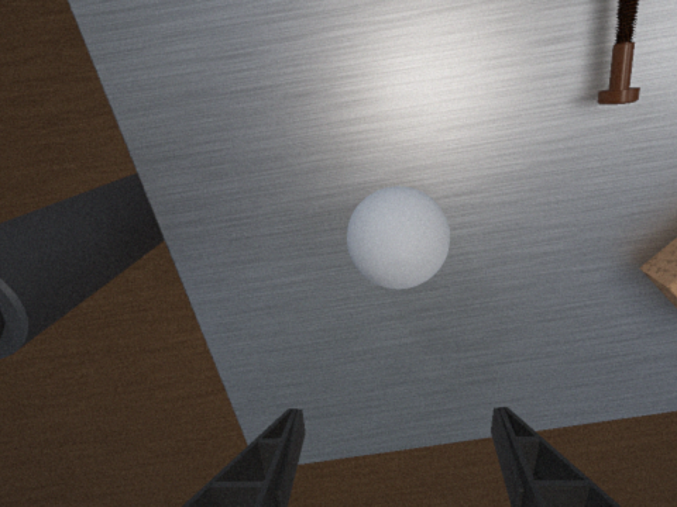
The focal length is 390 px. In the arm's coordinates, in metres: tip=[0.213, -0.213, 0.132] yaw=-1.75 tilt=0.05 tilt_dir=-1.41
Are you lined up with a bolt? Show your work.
Bolt: at (622, 58)
Spot straight below the gripper: (385, 270)
Error right in the picture ≈ 0.145 m
Error up in the picture ≈ 0.112 m
Picture right, in the arm's axes = (cos(yaw), sin(yaw)) = (cos(-1.75), sin(-1.75)) = (-0.178, -0.984)
Picture up, in the arm's axes = (-sin(yaw), cos(yaw)) = (0.984, -0.178)
Move = error right · picture right + error up · picture up = 0.145 · (-0.178, -0.984) + 0.112 · (0.984, -0.178) = (0.084, -0.163) m
Goal = tip + move = (0.213, -0.213) + (0.084, -0.163) = (0.297, -0.376) m
Length of the move = √(0.084² + (-0.163)²) = 0.183 m
Lined up (within 0.02 m)? 0.183 ≥ 0.02, so no
